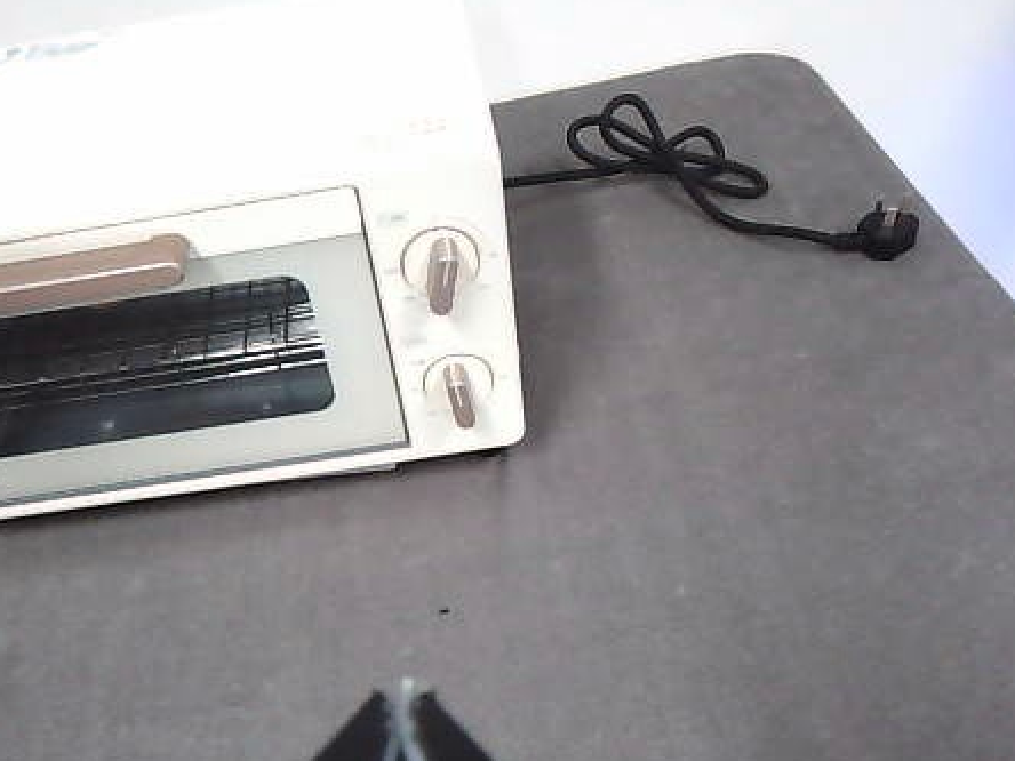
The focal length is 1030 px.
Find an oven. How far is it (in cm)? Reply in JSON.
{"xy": [117, 83], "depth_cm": 53.9}
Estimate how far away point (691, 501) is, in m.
0.564
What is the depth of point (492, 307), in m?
0.501
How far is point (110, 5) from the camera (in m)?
0.792
